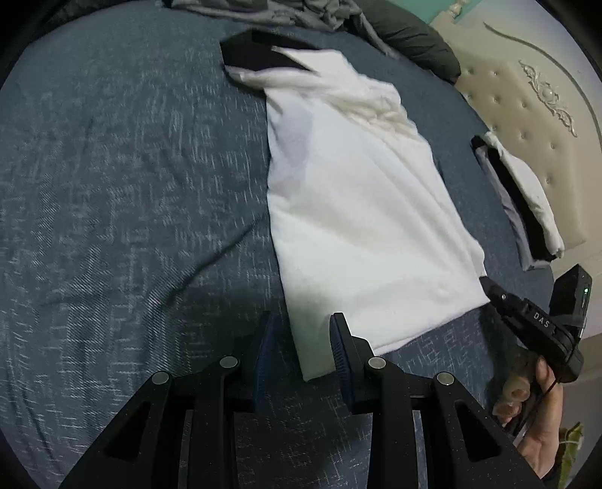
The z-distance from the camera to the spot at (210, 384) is 6 centimetres.
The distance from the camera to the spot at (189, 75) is 16 centimetres.
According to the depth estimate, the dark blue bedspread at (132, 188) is 12 centimetres from the camera.
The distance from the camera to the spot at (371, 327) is 14 centimetres.
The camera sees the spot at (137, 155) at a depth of 12 centimetres.
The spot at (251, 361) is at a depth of 8 centimetres.
